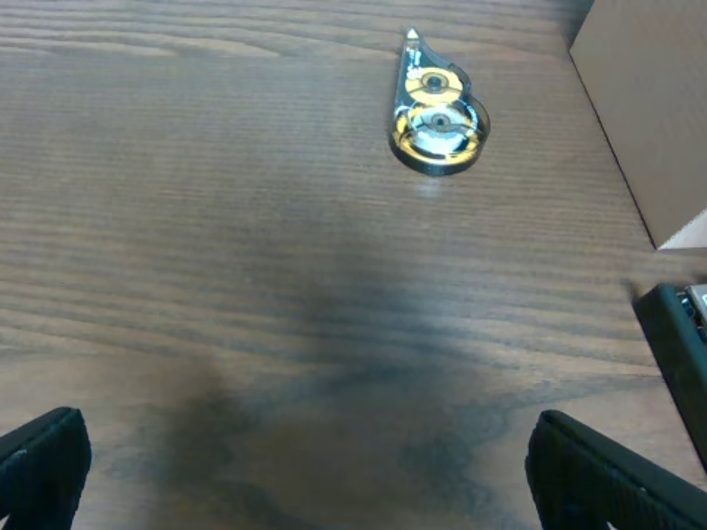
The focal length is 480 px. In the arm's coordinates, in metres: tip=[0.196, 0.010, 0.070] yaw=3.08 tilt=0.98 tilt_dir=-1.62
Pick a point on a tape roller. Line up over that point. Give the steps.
Tape roller: pixel (439, 130)
Spot straight below the gripper: (305, 480)
Offset right in the picture ≈ 0.063 m
Offset up in the picture ≈ 0.152 m
Picture right, in the arm's axes = (cos(yaw), sin(yaw)) = (cos(3.08), sin(3.08)) = (-0.998, 0.062)
Picture up, in the arm's axes = (-sin(yaw), cos(yaw)) = (-0.062, -0.998)
Move = offset right * picture right + offset up * picture up = 0.063 * (-0.998, 0.062) + 0.152 * (-0.062, -0.998) = (-0.072, -0.148) m
Target = tip + move = (0.196, 0.010) + (-0.072, -0.148) = (0.124, -0.138) m
Length of the move = sqrt((-0.072)^2 + (-0.148)^2) = 0.165 m
Lined up before the move (within 0.02 m)? 0.165 >= 0.02, so no
